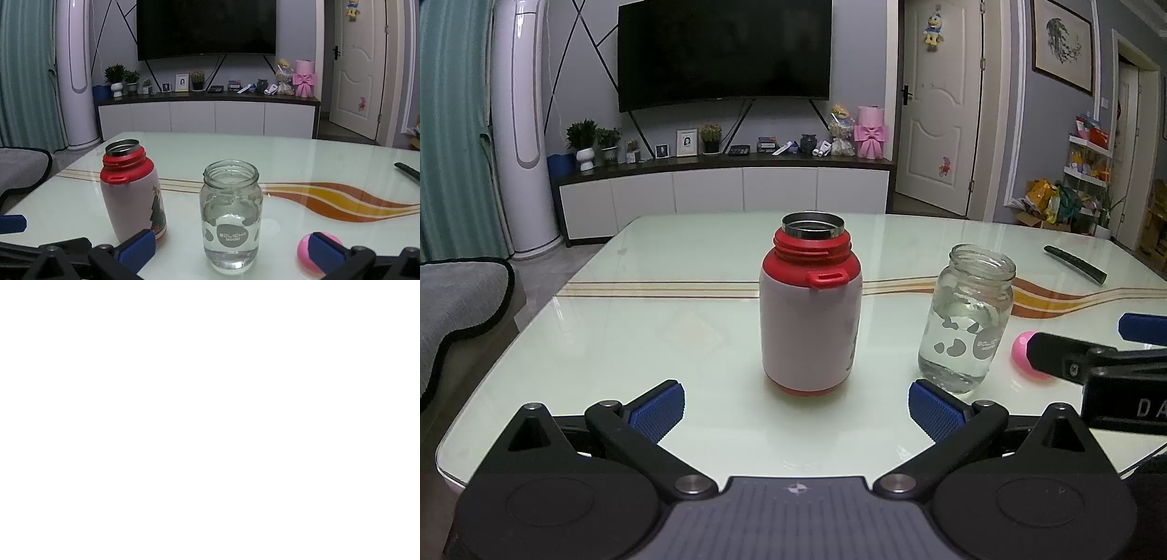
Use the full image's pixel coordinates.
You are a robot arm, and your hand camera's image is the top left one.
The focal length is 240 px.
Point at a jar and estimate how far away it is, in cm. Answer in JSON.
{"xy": [231, 217], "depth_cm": 23.0}
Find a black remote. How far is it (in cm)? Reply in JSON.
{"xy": [418, 178], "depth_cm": 44.3}
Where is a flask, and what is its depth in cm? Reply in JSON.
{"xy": [131, 192], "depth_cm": 25.3}
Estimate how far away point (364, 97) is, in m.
2.121
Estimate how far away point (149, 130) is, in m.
1.890
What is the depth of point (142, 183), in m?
0.260
